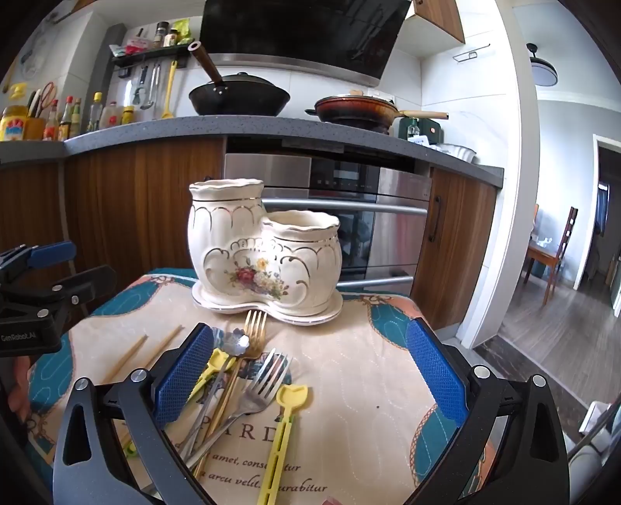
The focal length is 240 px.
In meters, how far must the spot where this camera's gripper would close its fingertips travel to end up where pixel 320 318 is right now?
0.122

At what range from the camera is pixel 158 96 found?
28.63 inches

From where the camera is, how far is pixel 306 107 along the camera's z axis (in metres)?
0.983

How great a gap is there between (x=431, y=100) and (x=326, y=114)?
0.792m

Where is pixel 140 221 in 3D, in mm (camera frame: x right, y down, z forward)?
(-403, -84, 459)

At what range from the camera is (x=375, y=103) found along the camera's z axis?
67.9 cm

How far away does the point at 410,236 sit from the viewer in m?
0.696

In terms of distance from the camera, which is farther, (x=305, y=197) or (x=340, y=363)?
(x=305, y=197)

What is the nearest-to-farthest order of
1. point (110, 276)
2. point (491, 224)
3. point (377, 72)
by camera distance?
1. point (110, 276)
2. point (491, 224)
3. point (377, 72)

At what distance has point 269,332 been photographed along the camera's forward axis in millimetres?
251

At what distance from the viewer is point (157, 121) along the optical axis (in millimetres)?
372

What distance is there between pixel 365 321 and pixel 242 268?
0.514 ft

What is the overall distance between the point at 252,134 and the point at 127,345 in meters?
0.451

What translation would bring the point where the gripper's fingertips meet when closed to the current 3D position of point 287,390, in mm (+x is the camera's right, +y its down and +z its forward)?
(-20, 74, 45)

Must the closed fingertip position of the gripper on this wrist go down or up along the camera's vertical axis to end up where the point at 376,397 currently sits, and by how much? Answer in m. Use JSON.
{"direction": "down", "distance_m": 0.082}

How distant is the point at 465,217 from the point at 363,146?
51.7cm

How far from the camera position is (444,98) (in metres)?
0.947

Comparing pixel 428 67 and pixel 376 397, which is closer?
pixel 376 397

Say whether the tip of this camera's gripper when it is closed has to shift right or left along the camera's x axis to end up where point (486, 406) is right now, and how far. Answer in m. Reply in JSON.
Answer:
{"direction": "right", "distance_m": 0.051}

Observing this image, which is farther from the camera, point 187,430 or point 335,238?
point 335,238

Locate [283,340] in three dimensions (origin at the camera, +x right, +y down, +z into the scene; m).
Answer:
(-0.029, 0.088, 0.239)

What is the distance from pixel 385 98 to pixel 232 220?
1273 mm

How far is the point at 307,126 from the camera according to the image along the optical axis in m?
0.476

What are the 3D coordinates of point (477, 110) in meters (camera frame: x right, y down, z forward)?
(0.791, -0.692, 0.769)

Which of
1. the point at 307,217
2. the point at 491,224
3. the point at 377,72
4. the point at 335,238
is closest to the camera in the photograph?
the point at 335,238

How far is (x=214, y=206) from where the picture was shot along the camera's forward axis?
216 mm

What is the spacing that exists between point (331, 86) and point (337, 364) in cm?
122.0
